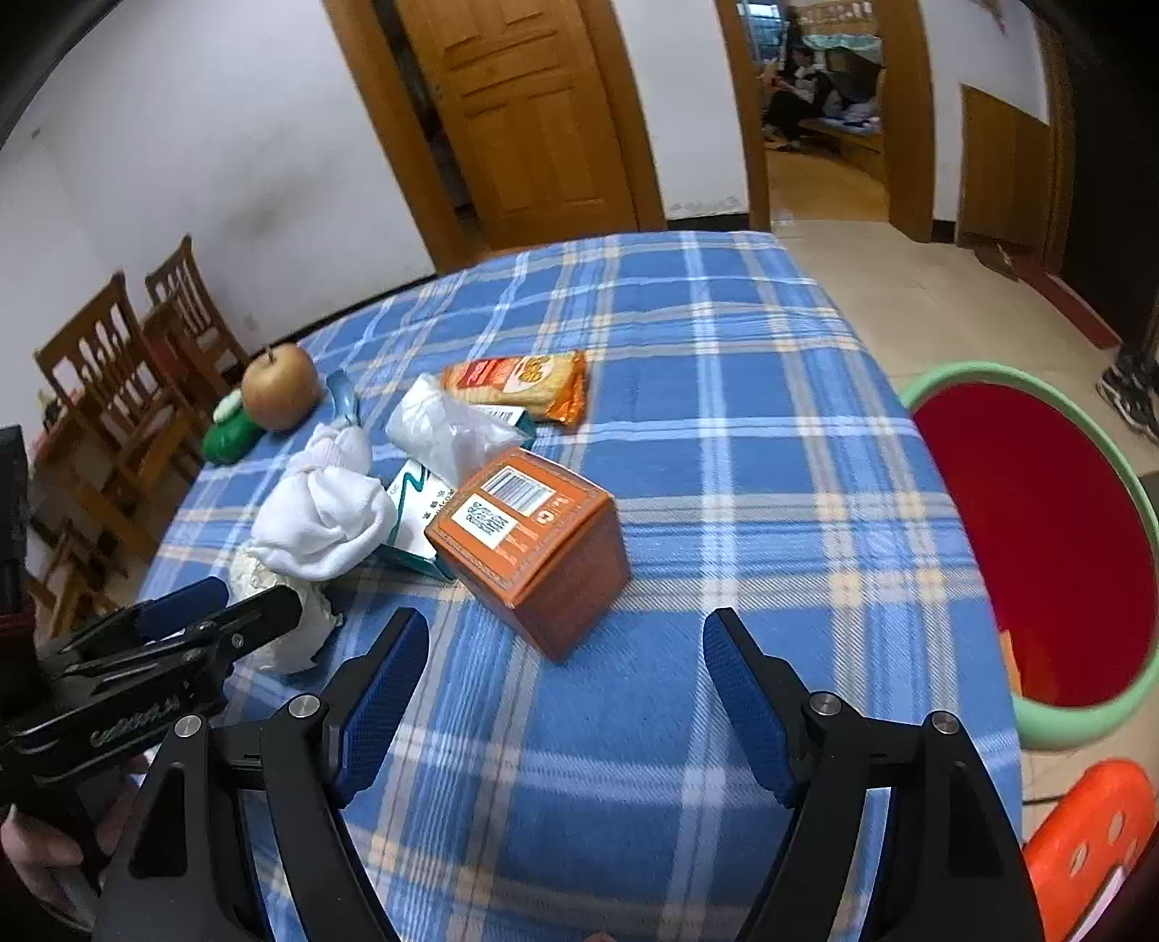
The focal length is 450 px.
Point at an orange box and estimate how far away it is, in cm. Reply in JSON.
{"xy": [533, 540], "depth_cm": 12.2}
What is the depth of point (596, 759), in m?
0.126
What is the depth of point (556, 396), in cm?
21.5
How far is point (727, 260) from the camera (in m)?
0.299
